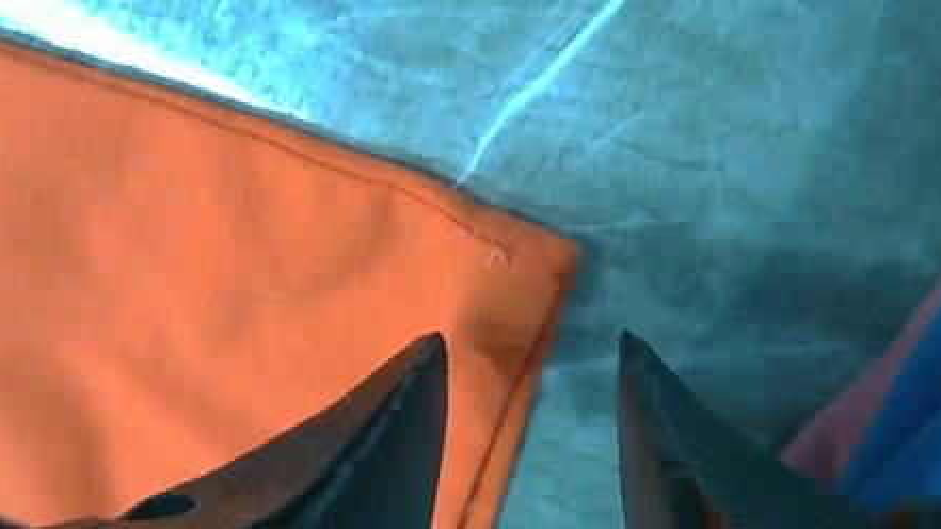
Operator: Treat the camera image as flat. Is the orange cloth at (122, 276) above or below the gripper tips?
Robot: above
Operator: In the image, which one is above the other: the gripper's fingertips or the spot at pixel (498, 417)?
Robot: the gripper's fingertips
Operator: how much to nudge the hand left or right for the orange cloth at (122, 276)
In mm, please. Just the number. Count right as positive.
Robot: -81
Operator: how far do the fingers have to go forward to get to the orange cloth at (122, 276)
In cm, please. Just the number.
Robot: 2.0
